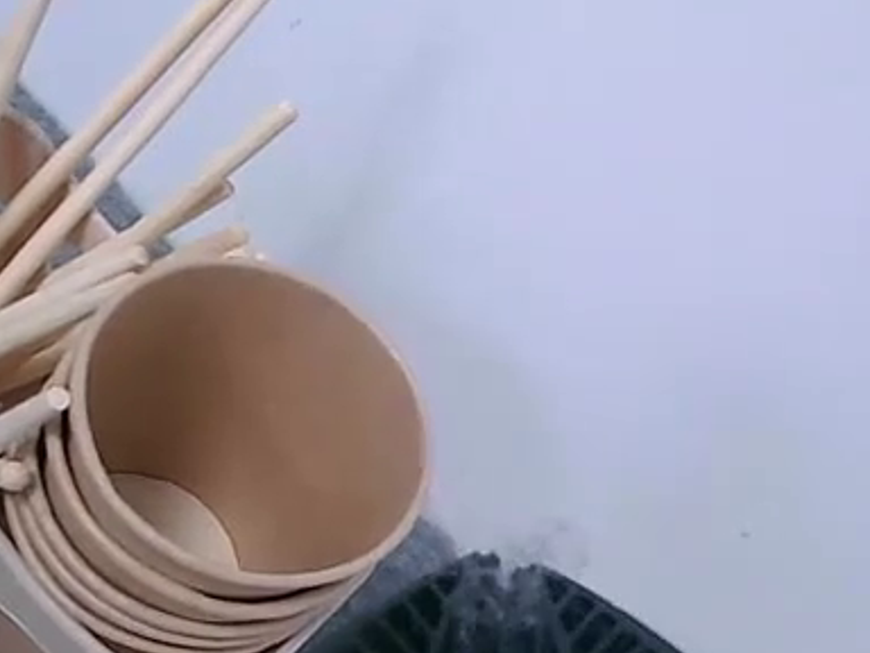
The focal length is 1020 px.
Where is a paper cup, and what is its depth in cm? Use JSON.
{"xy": [227, 382], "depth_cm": 25.0}
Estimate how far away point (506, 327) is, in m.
0.426
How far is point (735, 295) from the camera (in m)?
0.383
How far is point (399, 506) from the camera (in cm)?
22.0
